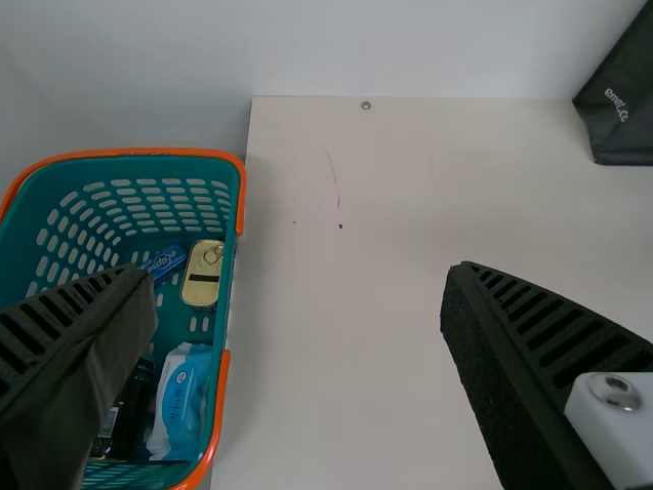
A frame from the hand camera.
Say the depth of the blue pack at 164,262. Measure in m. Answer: Around 0.604 m
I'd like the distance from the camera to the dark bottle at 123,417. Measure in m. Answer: Around 0.480 m
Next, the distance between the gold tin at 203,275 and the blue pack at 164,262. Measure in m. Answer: Around 0.080 m
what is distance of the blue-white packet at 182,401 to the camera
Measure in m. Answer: Around 0.480 m
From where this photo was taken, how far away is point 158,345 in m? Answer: Around 0.568 m
